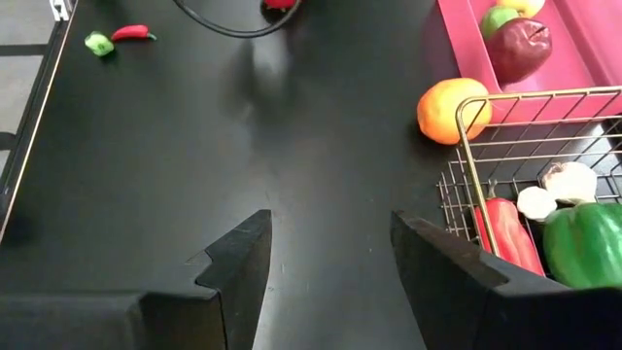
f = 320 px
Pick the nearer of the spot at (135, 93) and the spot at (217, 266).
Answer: the spot at (217, 266)
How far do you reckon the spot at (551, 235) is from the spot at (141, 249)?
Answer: 408 mm
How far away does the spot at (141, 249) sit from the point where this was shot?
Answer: 331 mm
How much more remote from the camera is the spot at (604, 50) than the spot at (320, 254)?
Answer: 68 mm
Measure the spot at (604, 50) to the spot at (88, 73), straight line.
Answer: 669 mm
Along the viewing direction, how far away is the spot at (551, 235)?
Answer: 299 mm
